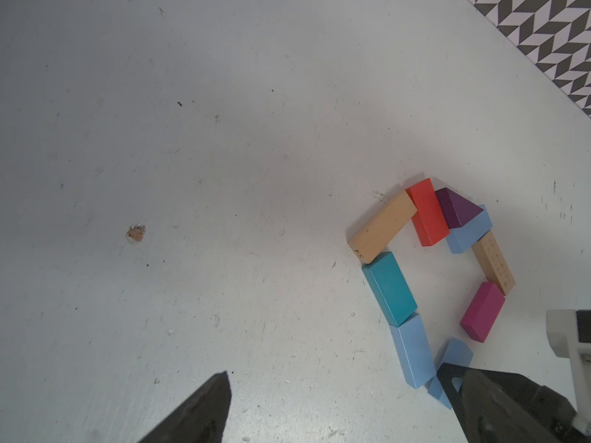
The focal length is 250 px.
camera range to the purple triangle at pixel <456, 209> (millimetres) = 236
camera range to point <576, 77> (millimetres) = 357
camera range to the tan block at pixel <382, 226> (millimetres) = 226
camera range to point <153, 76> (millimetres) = 195
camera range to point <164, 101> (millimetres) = 195
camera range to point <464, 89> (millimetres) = 310
